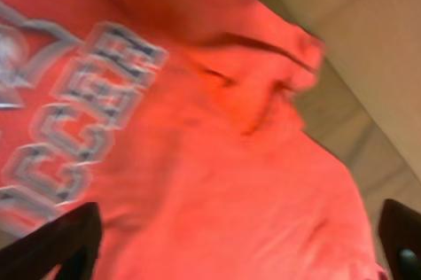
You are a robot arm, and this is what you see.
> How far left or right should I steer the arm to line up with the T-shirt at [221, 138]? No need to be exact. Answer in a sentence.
To be in line with the T-shirt at [221, 138], the fingertips should slide 15mm left.
